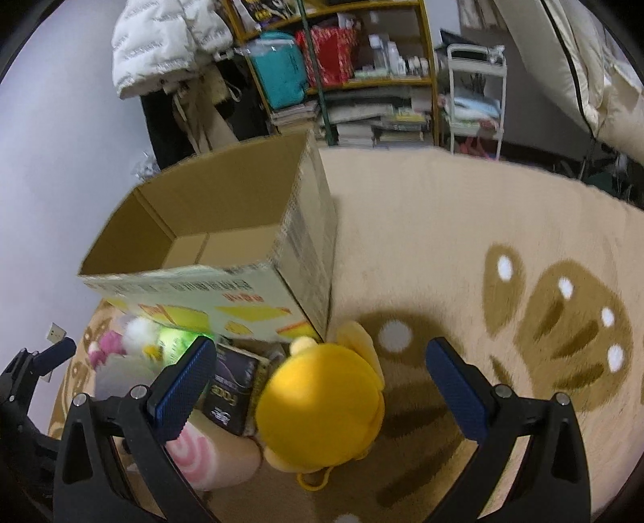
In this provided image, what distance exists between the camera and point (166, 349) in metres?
0.194

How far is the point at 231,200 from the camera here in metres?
0.259

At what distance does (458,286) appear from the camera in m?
0.196

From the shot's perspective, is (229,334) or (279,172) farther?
(279,172)

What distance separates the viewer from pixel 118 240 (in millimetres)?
229

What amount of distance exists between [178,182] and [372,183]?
243mm

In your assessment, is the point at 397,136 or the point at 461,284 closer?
the point at 461,284

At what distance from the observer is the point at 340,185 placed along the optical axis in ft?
1.066

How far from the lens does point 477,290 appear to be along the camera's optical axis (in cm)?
18.7

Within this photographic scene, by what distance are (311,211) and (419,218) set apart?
0.140 meters

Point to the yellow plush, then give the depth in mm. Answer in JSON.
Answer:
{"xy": [322, 406], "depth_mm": 133}

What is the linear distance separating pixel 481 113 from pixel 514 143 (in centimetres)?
60.6

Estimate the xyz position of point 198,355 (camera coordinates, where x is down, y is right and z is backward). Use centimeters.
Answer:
(3.6, -4.9, -8.7)

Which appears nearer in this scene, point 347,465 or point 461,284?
point 347,465

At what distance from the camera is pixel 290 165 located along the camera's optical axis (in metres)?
0.215

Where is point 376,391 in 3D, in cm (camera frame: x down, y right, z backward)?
(7.9, 3.6, -14.2)

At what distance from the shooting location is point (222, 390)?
0.528ft

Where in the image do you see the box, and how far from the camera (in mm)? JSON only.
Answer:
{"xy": [242, 298], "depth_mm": 134}

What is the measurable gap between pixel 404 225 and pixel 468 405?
8.44 inches
